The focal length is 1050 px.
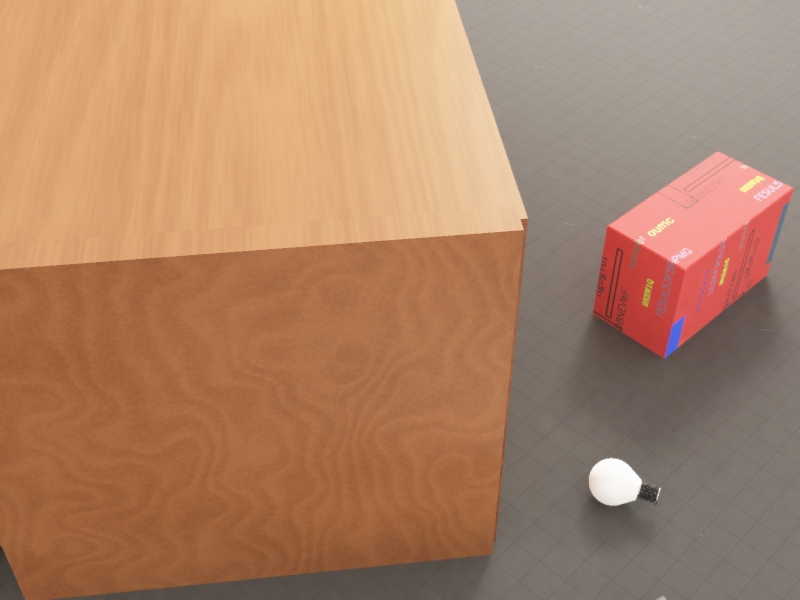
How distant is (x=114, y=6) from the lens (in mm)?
597

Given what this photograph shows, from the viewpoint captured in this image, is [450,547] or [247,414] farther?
[450,547]

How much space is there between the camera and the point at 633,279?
0.70 meters

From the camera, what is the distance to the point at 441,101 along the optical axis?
1.711ft

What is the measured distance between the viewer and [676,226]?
2.292 feet

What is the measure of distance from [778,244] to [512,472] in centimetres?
31.3

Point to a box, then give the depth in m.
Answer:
(689,252), 0.679 m

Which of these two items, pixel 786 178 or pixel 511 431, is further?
pixel 786 178

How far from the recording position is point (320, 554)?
0.58 meters

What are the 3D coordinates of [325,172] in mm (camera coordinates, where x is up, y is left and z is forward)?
(58, 34, 477)

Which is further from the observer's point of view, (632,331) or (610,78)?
(610,78)

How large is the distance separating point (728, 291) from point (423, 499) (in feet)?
1.00

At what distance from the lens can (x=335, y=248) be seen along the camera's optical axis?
1.443ft

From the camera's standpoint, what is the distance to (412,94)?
0.53m

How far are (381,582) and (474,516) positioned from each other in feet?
0.22

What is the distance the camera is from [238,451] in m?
0.52

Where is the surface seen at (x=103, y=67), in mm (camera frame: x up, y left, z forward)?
(121, 154, 547)

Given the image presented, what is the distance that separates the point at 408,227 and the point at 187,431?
153 millimetres
